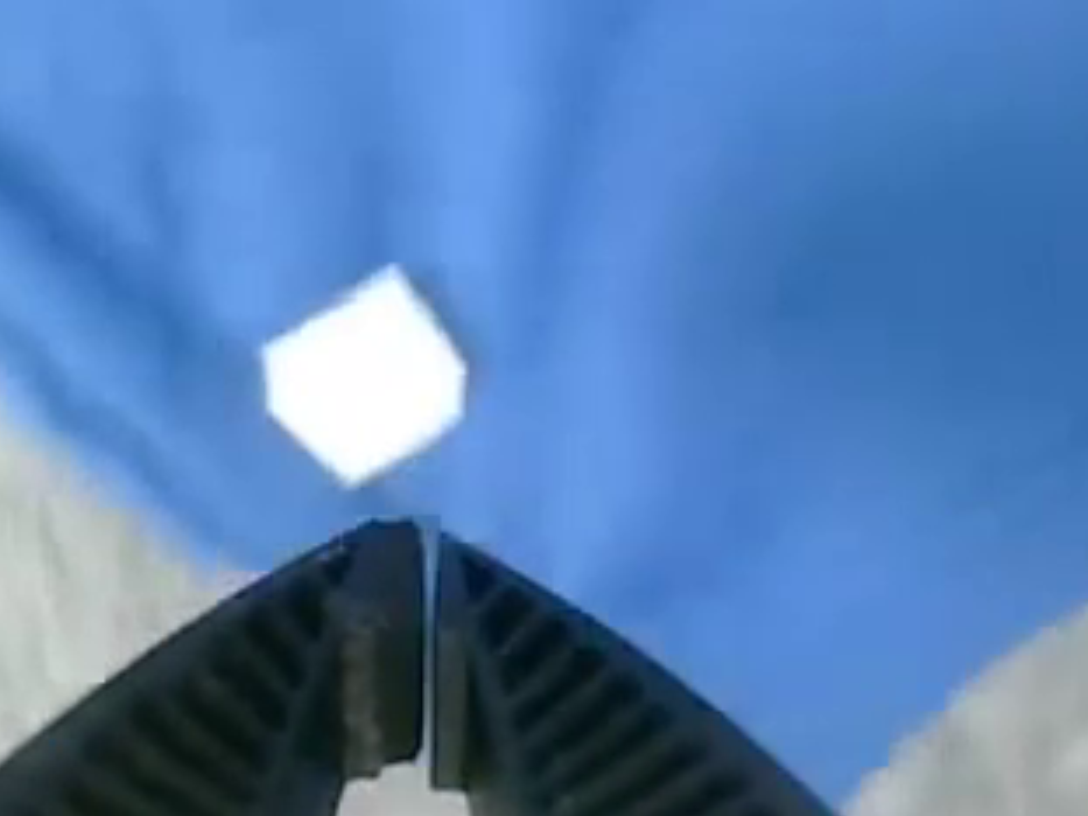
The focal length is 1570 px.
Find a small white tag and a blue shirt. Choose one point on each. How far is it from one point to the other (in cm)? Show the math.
Small white tag: pixel (365, 372), depth ~ 17.3 cm
Blue shirt: pixel (599, 5), depth ~ 15.9 cm
Gap in the image plane ~ 4.5 cm
Depth gap = 17.3 - 15.9 = 1.4 cm
Straight-line distance = sqrt(gap in the image plane**2 + depth gap**2) = sqrt(4.5**2 + 1.4**2) = 4.7 cm
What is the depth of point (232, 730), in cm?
10.7
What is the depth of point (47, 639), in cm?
18.9
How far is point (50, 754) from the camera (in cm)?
10.2
